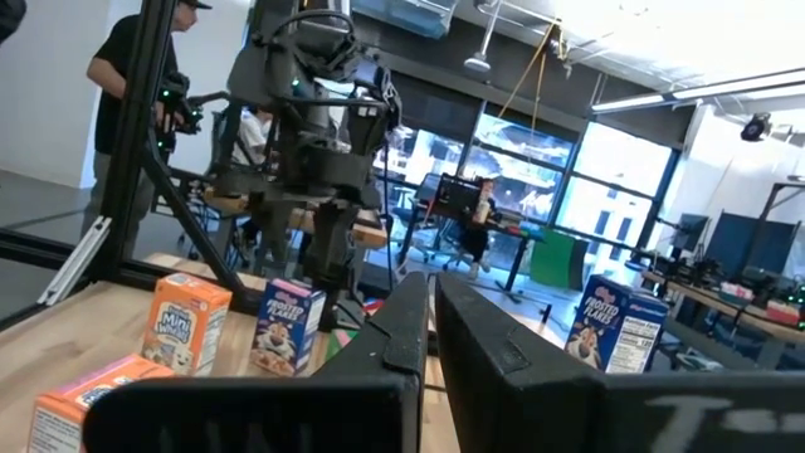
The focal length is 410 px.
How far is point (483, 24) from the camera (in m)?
4.518
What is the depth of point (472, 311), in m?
0.081
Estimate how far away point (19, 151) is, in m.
3.651
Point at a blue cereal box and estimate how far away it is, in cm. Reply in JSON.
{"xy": [621, 313], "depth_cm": 38.2}
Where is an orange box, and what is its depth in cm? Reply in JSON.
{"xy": [191, 302], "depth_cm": 45.7}
